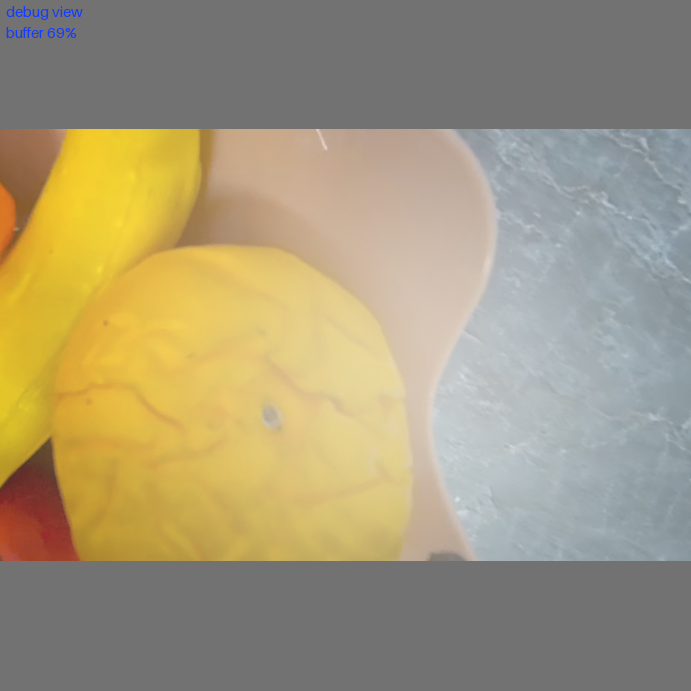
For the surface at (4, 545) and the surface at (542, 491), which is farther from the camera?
surface at (542, 491)
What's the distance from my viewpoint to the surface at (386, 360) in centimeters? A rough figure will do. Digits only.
11
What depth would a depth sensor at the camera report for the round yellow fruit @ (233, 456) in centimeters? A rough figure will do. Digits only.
9
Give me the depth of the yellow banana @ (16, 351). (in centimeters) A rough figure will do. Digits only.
9
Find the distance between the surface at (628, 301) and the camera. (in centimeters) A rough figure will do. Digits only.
20
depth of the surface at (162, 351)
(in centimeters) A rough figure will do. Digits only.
9
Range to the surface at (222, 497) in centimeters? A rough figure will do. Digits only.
9
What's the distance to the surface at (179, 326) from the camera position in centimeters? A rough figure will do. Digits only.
9
